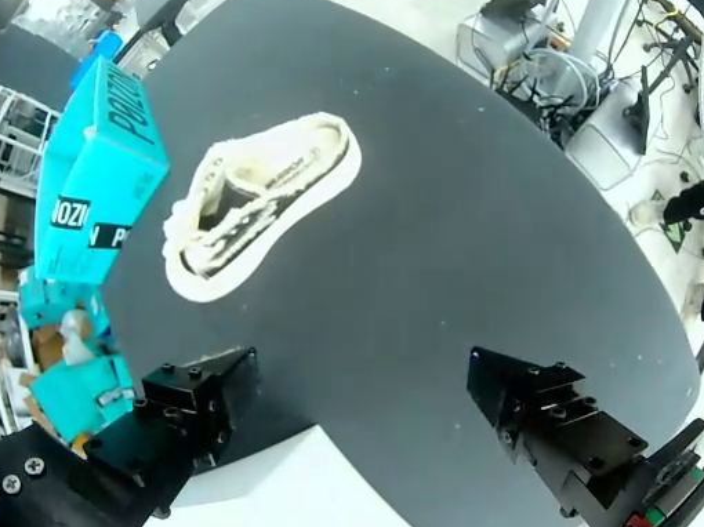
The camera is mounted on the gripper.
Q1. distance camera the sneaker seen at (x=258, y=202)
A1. 211 mm

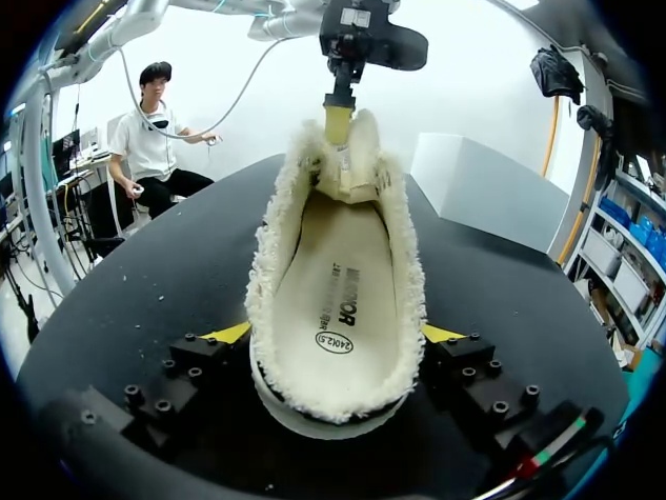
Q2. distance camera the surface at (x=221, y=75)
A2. 1049 mm

